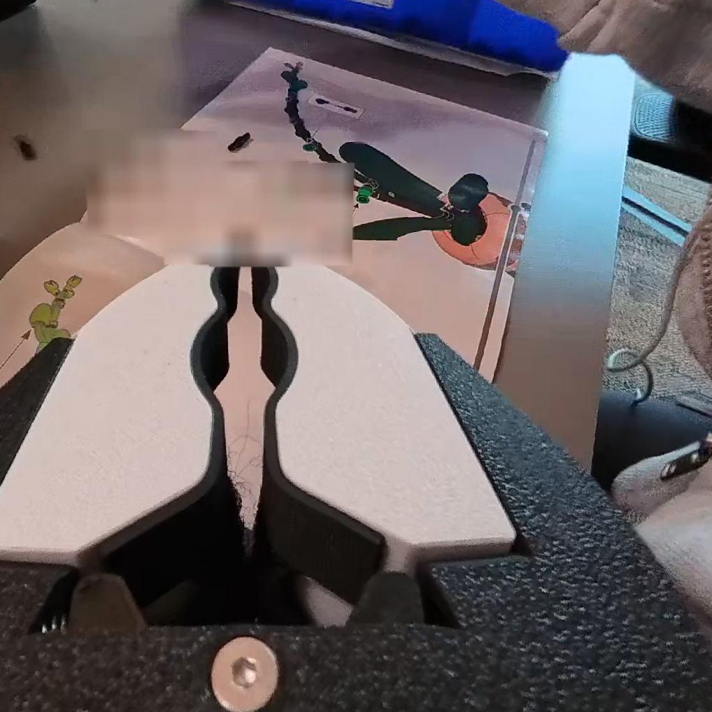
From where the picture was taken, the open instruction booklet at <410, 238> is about 26 centimeters away.
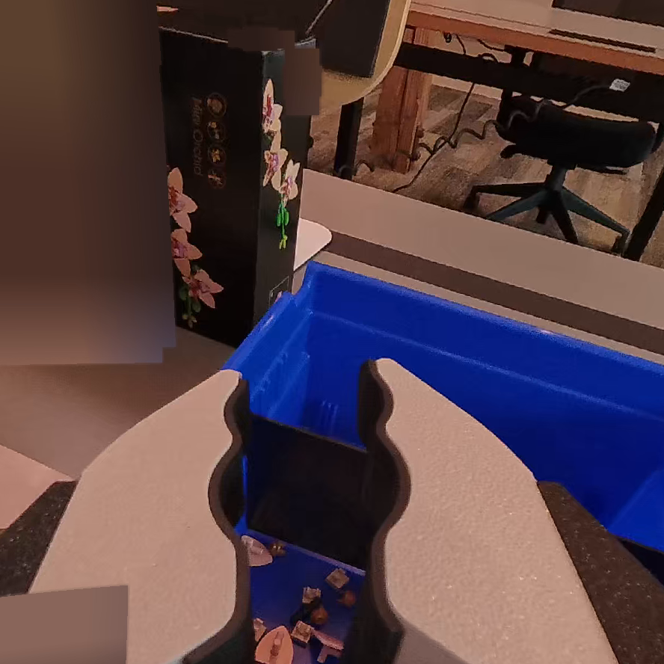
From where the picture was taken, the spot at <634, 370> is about 29 centimeters away.
